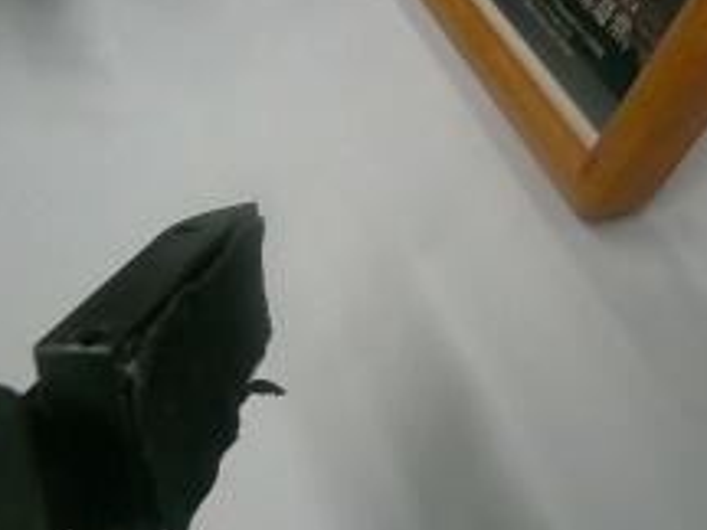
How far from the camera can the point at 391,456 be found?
168 mm

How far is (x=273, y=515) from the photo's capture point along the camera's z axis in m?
0.165

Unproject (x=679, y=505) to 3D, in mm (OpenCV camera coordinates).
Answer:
(72, 53, 152)

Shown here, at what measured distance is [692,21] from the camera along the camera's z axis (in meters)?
0.141

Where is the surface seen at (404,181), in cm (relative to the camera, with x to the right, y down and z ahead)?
(1.5, -2.5, 20.8)

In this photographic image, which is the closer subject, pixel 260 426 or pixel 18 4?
pixel 260 426

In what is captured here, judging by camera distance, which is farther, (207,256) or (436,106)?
(436,106)

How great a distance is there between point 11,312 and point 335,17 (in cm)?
13.7

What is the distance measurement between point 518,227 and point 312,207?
5.9 cm

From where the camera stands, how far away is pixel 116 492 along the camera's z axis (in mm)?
73

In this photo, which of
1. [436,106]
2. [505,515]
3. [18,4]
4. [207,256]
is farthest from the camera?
[18,4]

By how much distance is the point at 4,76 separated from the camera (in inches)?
9.91

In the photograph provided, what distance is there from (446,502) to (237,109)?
13.7 cm

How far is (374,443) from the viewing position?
17.0 cm

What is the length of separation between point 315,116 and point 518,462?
0.122 meters

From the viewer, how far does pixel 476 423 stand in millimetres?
169

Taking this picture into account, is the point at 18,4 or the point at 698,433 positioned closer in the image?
the point at 698,433

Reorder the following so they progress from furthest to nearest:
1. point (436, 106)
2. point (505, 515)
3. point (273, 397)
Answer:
point (436, 106) > point (273, 397) > point (505, 515)

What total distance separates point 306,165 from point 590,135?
0.084 m

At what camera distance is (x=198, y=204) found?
0.701 feet

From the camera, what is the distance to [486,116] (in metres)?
0.216

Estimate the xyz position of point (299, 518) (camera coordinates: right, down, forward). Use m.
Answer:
(-0.011, 0.056, 0.164)

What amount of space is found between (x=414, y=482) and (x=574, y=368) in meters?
0.047
